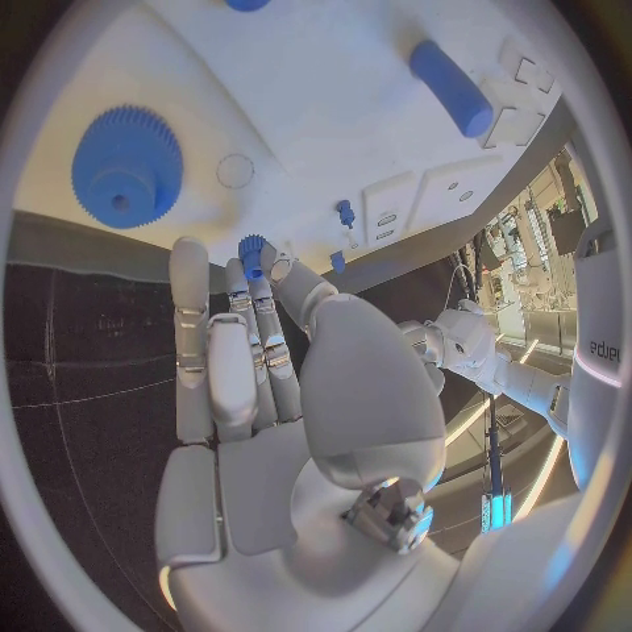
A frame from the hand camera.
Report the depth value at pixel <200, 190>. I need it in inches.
3.6 inches
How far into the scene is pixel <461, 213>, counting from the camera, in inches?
8.6 inches
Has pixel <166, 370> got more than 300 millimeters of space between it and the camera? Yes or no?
yes
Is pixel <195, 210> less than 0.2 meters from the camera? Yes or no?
yes
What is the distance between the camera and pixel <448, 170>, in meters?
0.122 meters
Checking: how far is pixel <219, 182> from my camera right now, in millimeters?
93 millimeters
